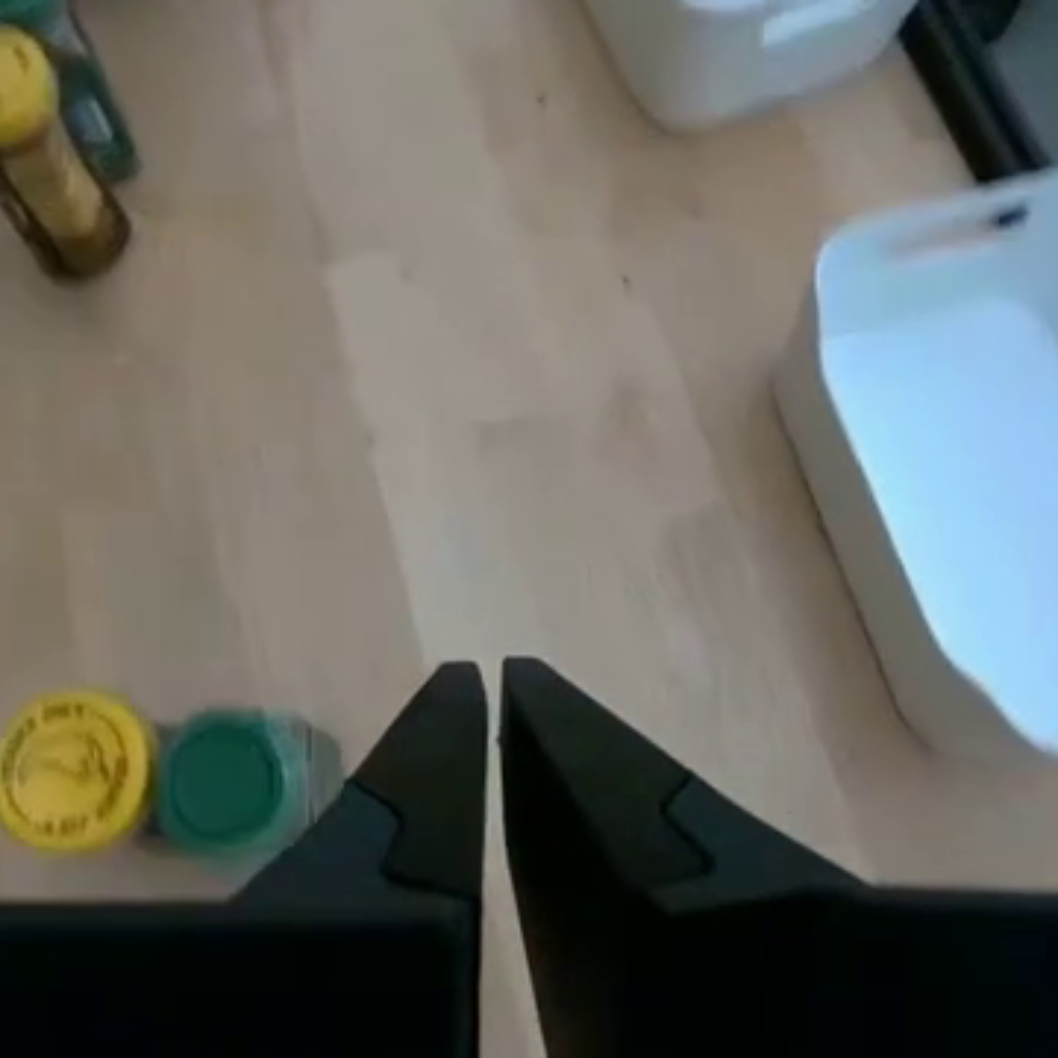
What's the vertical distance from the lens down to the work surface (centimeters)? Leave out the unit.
38.5

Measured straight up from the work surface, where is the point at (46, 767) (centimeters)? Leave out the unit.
10.6

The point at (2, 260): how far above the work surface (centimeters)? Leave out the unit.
0.0

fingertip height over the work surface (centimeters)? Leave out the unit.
27.5

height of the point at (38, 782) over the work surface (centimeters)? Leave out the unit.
10.6

